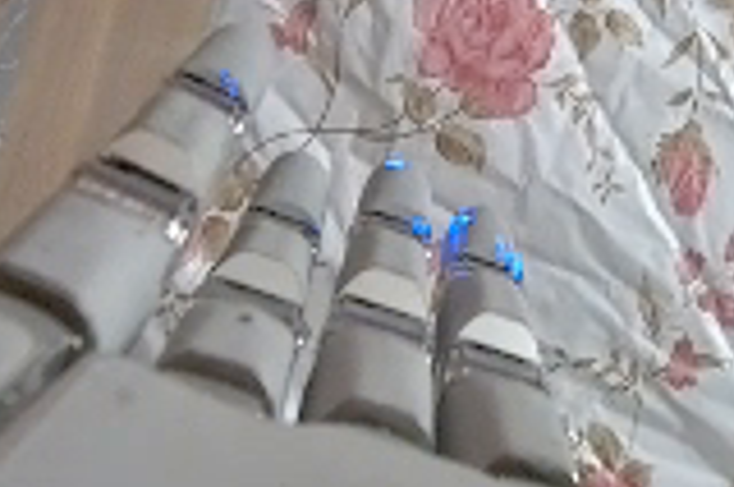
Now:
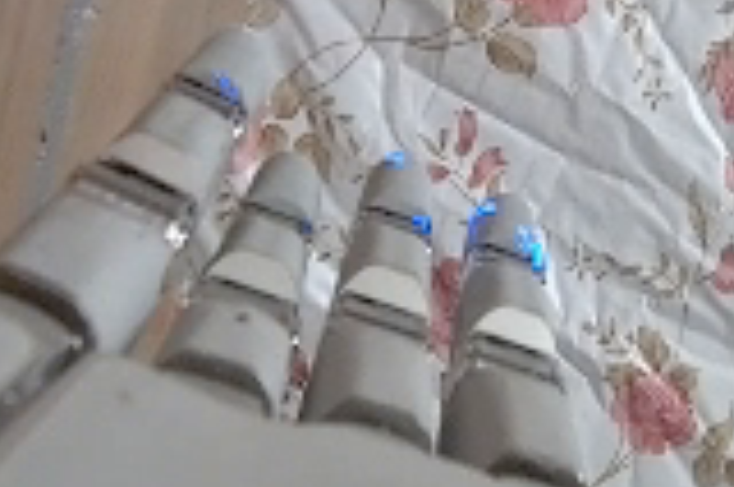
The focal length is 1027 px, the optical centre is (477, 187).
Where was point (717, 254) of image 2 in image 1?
[670, 348]
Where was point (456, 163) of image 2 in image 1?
hidden
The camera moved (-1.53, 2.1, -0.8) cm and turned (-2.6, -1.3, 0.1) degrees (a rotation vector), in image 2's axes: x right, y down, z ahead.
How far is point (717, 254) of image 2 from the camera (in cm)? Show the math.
Match in image 1: (670, 348)
Lens distortion: small, but non-square pixels can throw off triangulation
Estimated depth ~ 56.5 cm
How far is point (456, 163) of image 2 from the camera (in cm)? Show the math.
Match in image 1: hidden, so can't triangulate
Estimated depth ~ 55.6 cm
